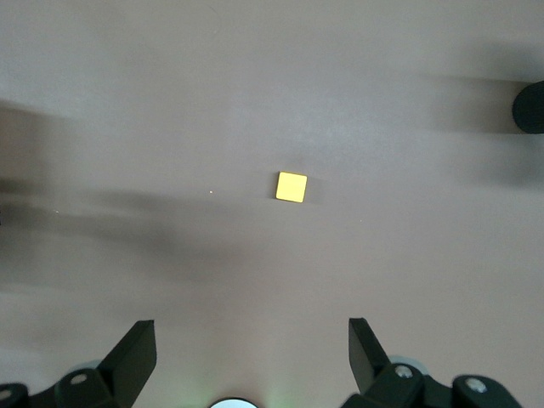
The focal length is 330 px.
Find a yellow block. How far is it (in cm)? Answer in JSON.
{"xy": [291, 184], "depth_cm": 60.1}
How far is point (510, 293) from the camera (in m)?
0.68
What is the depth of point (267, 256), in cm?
67.1
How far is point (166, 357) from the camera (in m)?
0.71
